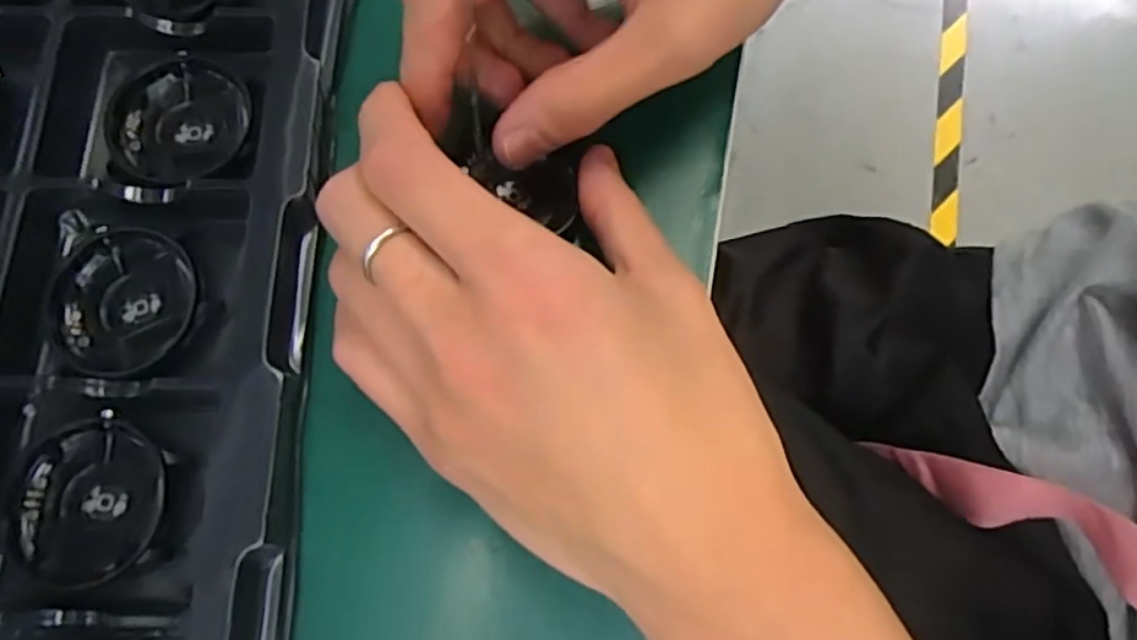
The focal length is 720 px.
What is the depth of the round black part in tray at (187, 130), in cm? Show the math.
Edge pixels: (104, 123), (251, 123)
True size ≈ 4.7 cm
Apparent size = 251 − 104 = 147 px
Depth = focal length × true size / apparent size = 720 × 4.7 / 147 = 23.0 cm
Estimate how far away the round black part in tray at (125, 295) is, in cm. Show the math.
Edge pixels: (122, 229), (122, 377)
True size ≈ 4.4 cm
Apparent size = 377 − 229 = 148 px
Depth = focal length × true size / apparent size = 720 × 4.4 / 148 = 21.4 cm
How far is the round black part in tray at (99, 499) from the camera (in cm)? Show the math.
Edge pixels: (103, 411), (102, 582)
True size ≈ 4.7 cm
Apparent size = √((103 − 102)² + (582 − 411)²) = 171 px
Depth = focal length × true size / apparent size = 720 × 4.7 / 171 = 19.8 cm
